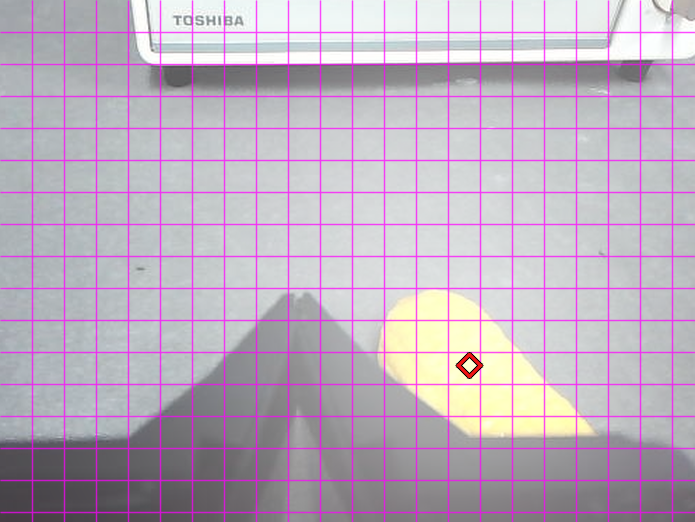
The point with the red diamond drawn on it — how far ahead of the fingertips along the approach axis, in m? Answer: ~0.061 m
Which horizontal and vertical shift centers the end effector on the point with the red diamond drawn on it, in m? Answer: 0.053 m to the right, 0.051 m down
